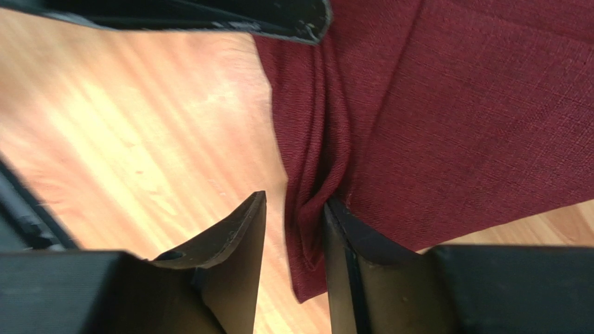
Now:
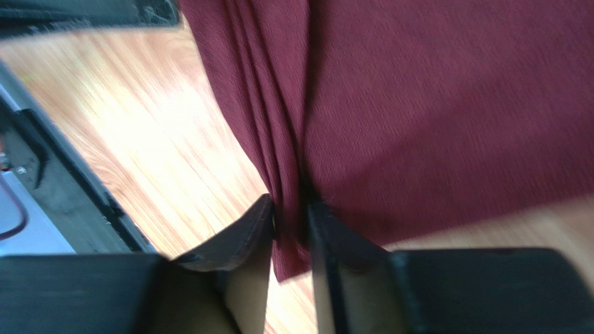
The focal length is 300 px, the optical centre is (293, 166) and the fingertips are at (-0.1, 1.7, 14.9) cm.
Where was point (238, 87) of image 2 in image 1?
[305, 101]
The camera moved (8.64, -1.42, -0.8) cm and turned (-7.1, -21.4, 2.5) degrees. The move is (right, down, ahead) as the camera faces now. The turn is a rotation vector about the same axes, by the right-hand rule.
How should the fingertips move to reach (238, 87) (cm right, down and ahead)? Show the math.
Match in image 1: (305, 101)
Lens distortion: small
Corrected for the turn = (305, 101) rotated by (7.1, 21.4, -2.5) degrees = (423, 49)
Parallax in x = 423 − 238 = 185 px
Pixels from centre = 423 − 293 = 130 px
Depth = (focal length × move right − pixels from centre × move ahead) ÷ parallax = (300 × 8.64 − 130 × (-0.8)) ÷ 185 = (2592 − (-104)) ÷ 185 = 2696 ÷ 185 = 14.6 cm
Right of the camera = (x − centre x) × depth ÷ focal length = (238 − 293) × 14.6 ÷ 300 = -2.7 cm
Down from the camera = (y − centre y) × depth ÷ focal length = (87 − 166) × 14.6 ÷ 300 = -3.8 cm
Offset = (right, down, depth) − fingertips = (-2.7, -3.8, 14.6) − (-0.1, 1.7, 14.9) = (-2.6, -5.5, -0.3) cm
Between the fingers? no
